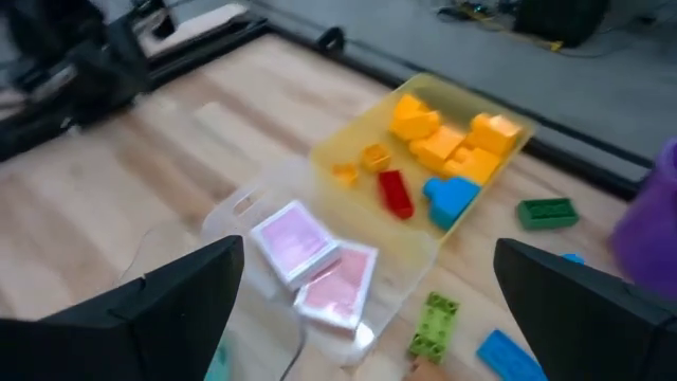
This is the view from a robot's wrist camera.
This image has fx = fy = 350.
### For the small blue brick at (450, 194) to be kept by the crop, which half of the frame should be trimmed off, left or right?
left

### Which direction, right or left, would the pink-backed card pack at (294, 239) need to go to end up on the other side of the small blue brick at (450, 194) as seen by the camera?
right

